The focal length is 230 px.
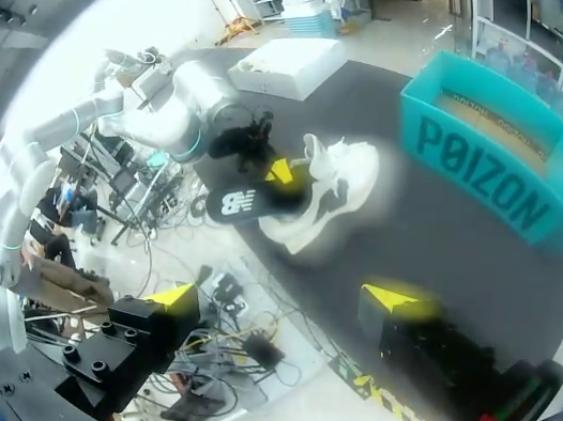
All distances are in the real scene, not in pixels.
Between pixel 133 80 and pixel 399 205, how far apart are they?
447.9cm

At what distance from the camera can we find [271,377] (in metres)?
0.88

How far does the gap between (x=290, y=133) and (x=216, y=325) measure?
103.0 cm

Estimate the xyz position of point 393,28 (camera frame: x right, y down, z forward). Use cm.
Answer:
(162.3, -263.0, 215.4)

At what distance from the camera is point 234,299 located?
1110mm

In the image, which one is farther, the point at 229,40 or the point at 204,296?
the point at 229,40

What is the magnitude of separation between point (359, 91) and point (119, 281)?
2445 millimetres

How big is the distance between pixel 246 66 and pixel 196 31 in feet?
14.15

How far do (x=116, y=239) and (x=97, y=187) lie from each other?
1902 mm

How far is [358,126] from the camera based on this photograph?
53.4 cm

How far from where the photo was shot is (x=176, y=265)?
154.4 centimetres

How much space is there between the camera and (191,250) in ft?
5.09

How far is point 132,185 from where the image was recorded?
1710 mm

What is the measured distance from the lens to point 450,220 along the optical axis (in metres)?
0.35

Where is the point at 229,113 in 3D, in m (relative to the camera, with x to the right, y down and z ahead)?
(-0.095, -0.176, 0.377)

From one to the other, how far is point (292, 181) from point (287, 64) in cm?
49.5

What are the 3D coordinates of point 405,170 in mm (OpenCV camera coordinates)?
(270, -87, 435)

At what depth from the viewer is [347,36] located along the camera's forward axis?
2337mm

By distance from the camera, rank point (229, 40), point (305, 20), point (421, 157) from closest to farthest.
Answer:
point (421, 157) → point (305, 20) → point (229, 40)

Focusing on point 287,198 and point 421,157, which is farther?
point 421,157

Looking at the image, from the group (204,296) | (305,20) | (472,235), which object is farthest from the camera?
(305,20)

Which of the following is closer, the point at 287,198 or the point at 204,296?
the point at 287,198

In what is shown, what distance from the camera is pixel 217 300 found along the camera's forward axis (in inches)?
44.35
